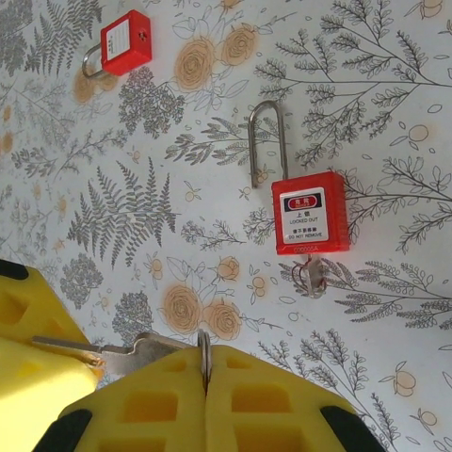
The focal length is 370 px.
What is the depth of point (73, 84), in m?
0.391
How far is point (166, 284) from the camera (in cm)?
30.7
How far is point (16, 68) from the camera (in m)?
0.473
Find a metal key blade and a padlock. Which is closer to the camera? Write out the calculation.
Metal key blade: pixel (115, 358), depth: about 10.5 cm
Padlock: pixel (125, 44), depth: about 31.0 cm
Compare the depths: 10.5 < 31.0
Closer to the camera: metal key blade
